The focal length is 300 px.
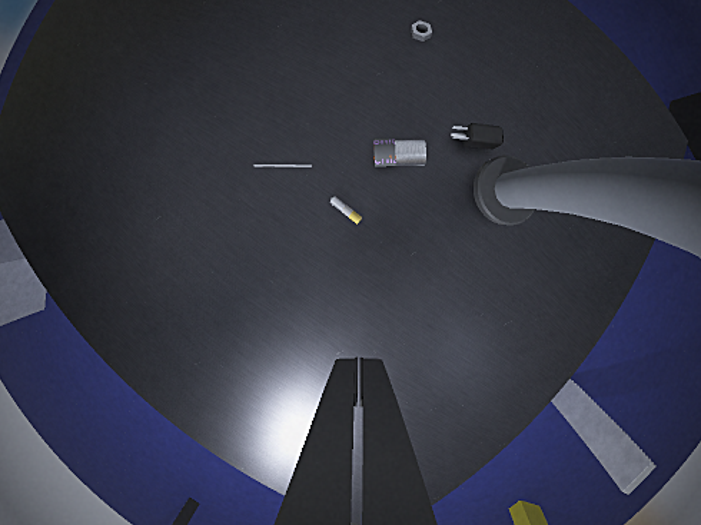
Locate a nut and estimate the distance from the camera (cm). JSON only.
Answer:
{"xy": [421, 35], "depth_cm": 31.7}

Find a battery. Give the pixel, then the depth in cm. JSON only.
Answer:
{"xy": [345, 209], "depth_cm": 36.7}

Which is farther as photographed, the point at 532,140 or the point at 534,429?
the point at 534,429

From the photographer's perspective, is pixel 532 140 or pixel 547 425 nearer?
pixel 532 140

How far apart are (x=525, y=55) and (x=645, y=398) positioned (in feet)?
7.79

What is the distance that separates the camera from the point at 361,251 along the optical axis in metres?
0.38

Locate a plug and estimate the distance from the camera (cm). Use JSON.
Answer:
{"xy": [481, 135], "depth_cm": 31.2}

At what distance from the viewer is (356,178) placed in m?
0.37

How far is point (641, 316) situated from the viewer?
45.50 inches

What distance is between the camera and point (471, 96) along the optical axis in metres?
0.34

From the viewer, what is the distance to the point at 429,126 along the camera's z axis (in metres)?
0.35

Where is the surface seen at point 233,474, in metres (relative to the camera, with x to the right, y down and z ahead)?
(-0.753, 1.371, 1.523)

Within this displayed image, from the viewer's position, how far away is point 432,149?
35.6cm

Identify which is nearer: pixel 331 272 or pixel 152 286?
pixel 331 272

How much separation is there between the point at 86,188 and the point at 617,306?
3.174 feet

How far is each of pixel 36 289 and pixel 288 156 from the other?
2.43m

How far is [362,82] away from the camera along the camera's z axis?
348 mm

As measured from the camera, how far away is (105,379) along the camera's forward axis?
1.51 m

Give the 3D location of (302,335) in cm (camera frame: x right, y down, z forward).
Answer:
(-6.7, 10.2, 40.9)

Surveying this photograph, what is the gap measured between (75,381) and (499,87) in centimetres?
295.2
